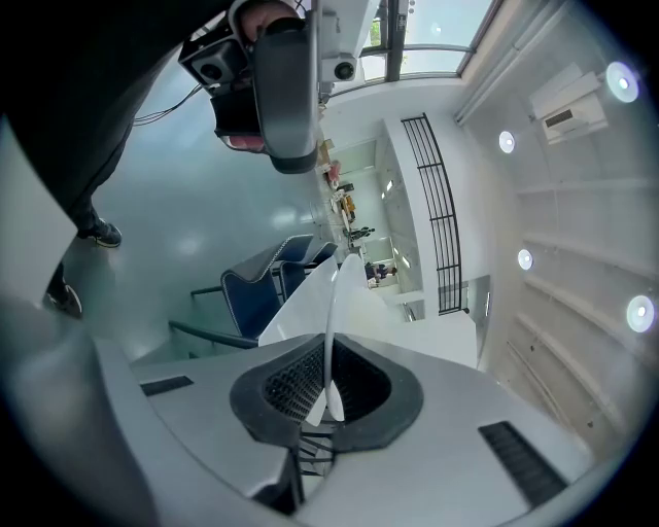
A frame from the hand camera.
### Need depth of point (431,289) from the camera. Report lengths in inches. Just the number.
166.1

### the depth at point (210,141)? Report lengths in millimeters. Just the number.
1018

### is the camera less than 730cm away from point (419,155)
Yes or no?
yes

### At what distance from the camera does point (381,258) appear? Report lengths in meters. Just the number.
6.457

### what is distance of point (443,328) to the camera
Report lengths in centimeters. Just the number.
353.3

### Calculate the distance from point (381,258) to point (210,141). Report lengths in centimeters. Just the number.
641.9

